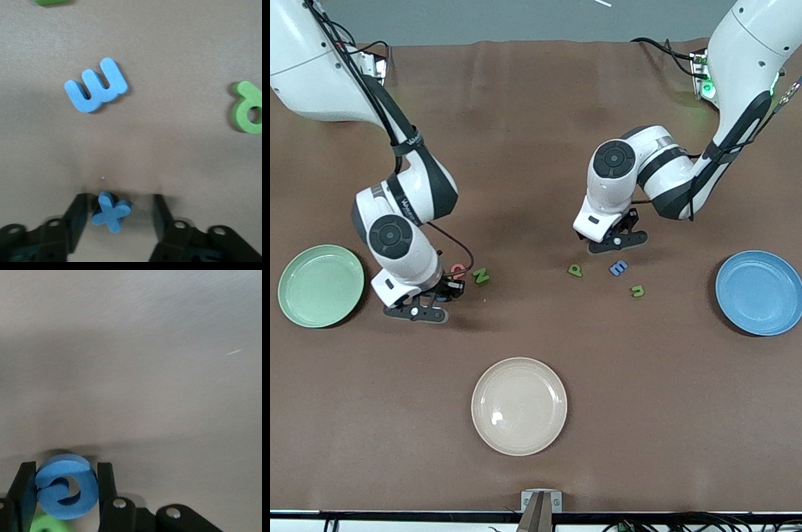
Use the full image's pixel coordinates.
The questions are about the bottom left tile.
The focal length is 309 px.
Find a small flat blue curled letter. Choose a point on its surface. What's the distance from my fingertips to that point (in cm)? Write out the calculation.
Where the fingertips would meet: at (65, 478), depth ≈ 16.4 cm
Small flat blue curled letter: at (65, 486), depth ≈ 14.6 cm
Ahead = object depth - fingertip depth = 14.6 - 16.4 = -1.8 cm
Right of the fingertips ≈ 0.1 cm
Down from the fingertips ≈ -0.3 cm
Straight-line distance = sqrt(ahead^2 + right^2 + down^2) = sqrt((-1.8)^2 + 0.1^2 + (-0.3)^2) = 1.8 cm
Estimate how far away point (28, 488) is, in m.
0.138
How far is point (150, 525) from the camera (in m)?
0.110
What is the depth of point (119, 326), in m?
0.158
